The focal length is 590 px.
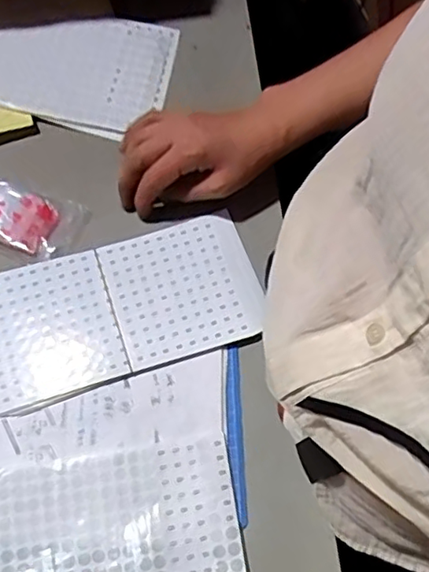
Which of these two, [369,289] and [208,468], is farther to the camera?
[208,468]

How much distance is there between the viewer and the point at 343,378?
30.4cm

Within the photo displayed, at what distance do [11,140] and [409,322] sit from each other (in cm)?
47.1

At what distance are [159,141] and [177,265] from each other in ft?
0.353

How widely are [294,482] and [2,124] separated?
0.439 meters

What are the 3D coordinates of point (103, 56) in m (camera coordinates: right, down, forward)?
(-0.111, -0.229, 0.626)

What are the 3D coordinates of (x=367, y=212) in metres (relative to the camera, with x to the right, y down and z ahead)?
(0.078, -0.036, 0.301)

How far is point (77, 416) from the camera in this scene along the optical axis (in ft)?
1.600

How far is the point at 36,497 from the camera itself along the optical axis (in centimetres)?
45.5

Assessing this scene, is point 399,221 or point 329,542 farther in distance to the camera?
point 329,542

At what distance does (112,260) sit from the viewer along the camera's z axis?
537 millimetres

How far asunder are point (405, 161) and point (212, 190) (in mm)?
290

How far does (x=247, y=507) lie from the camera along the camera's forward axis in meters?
0.453

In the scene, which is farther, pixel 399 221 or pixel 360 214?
pixel 360 214

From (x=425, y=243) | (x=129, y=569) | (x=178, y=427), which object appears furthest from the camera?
(x=178, y=427)

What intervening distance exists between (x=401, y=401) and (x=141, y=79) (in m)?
0.461

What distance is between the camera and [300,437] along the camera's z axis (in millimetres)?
405

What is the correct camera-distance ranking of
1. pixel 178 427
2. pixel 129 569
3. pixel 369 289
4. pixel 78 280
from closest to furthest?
pixel 369 289 → pixel 129 569 → pixel 178 427 → pixel 78 280

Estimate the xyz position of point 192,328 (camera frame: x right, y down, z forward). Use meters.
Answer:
(-0.019, 0.037, 0.509)

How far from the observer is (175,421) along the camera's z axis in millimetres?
481

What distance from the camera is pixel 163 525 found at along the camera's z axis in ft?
1.466

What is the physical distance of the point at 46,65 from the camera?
624 millimetres

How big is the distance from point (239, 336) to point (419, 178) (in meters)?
0.282
